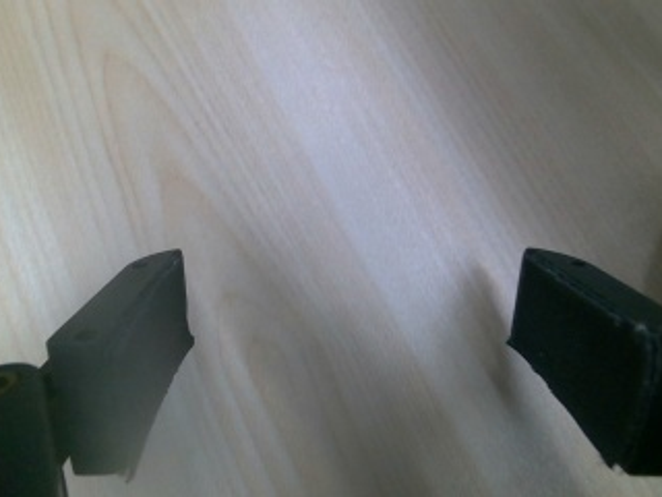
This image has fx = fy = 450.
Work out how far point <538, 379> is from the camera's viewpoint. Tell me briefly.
Maybe 114 mm.

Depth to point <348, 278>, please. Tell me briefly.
Maybe 119 mm.

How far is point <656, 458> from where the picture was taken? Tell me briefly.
Looks like 67 mm.

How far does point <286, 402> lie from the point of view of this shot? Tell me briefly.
Looks like 114 mm.

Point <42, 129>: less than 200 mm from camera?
Yes.

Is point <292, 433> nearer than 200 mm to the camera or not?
Yes.

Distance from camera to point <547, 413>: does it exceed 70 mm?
Yes.

